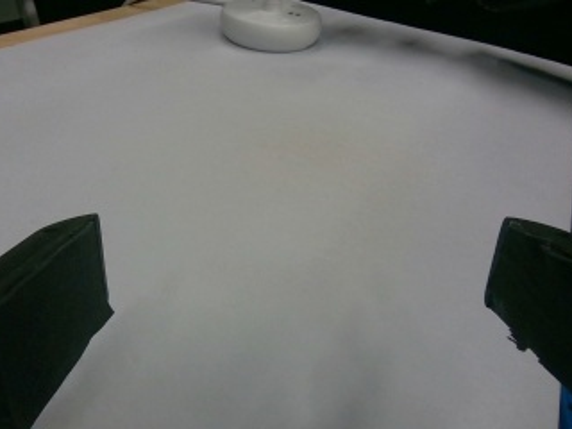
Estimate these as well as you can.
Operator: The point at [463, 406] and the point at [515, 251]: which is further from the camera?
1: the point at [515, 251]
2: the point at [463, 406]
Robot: 2
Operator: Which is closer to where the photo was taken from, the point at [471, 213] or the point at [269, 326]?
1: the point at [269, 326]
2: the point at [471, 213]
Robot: 1
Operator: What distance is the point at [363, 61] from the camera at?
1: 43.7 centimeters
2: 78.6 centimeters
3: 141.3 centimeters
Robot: 1
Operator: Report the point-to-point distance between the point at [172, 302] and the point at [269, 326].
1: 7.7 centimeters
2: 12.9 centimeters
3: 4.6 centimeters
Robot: 3
